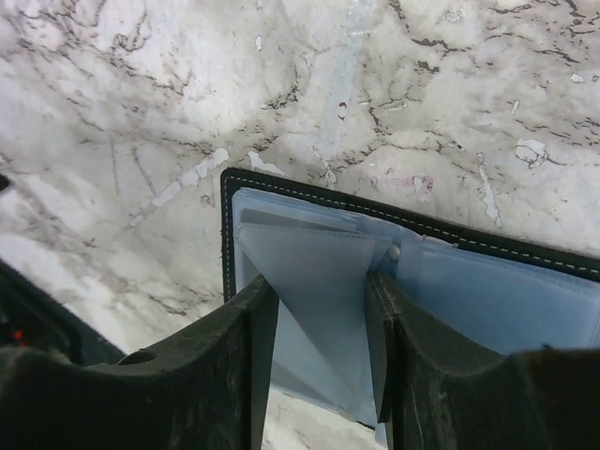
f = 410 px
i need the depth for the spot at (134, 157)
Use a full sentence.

The camera sees the spot at (134, 157) at a depth of 211 millimetres.

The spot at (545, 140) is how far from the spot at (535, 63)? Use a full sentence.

Taking depth into account, the spot at (535, 63) and the spot at (545, 140) are 21 millimetres apart.

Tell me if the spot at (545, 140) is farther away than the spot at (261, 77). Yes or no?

No

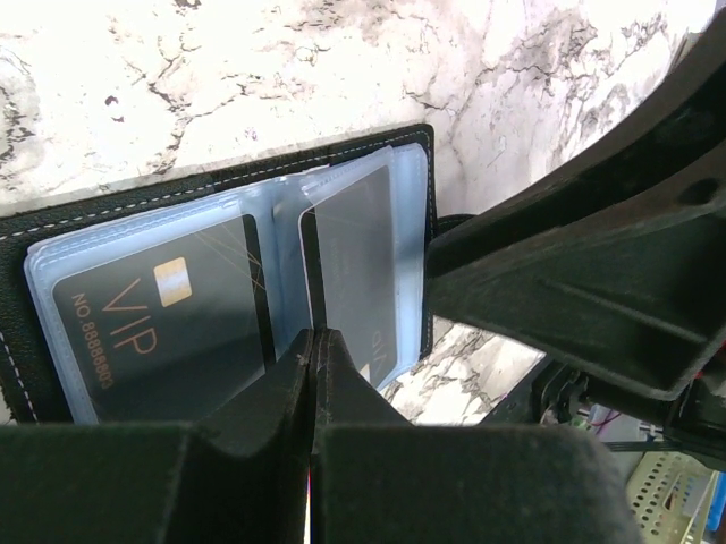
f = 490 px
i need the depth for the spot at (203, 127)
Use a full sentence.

The camera sees the spot at (203, 127) at a depth of 127 millimetres.

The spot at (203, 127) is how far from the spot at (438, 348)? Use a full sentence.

Taking depth into account, the spot at (438, 348) and the spot at (203, 127) are 159 millimetres apart.

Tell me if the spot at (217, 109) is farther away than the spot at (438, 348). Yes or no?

No

